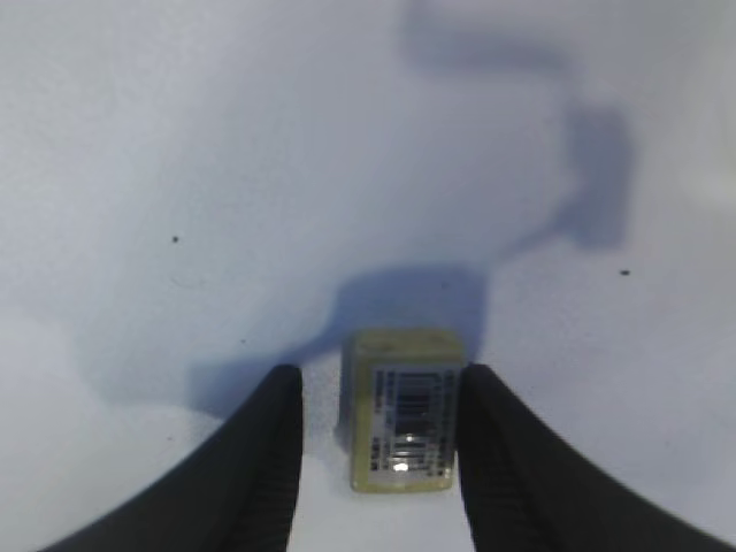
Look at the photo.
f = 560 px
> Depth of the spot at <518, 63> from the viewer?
10.7 centimeters
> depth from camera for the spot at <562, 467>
8.0 centimeters
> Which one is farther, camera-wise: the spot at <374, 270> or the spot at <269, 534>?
the spot at <374, 270>
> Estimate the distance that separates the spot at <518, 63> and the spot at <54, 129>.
8.4 centimeters
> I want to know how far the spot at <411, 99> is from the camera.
10.6 centimeters
